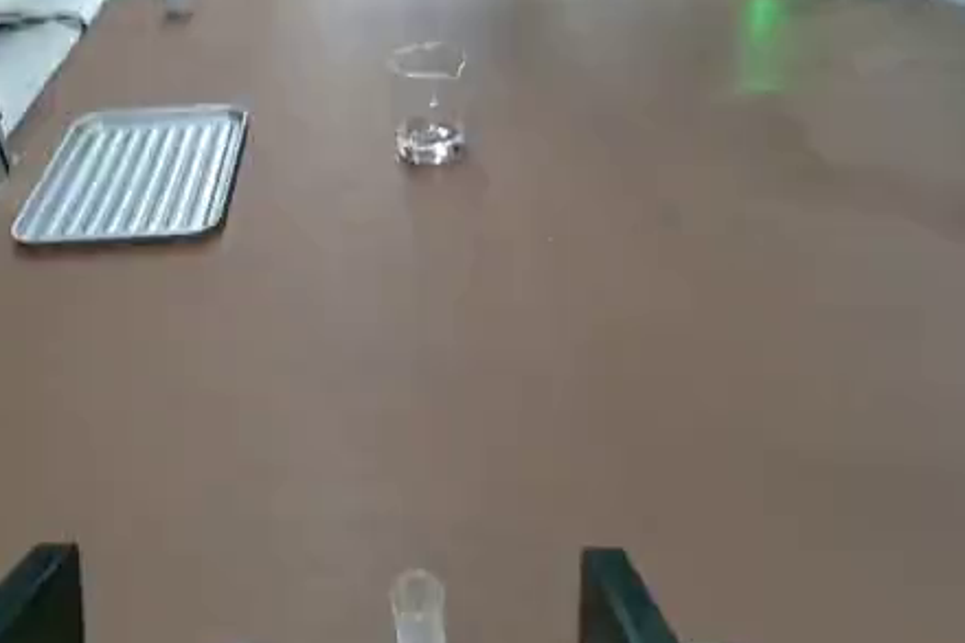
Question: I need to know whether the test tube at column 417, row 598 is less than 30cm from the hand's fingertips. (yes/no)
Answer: Yes.

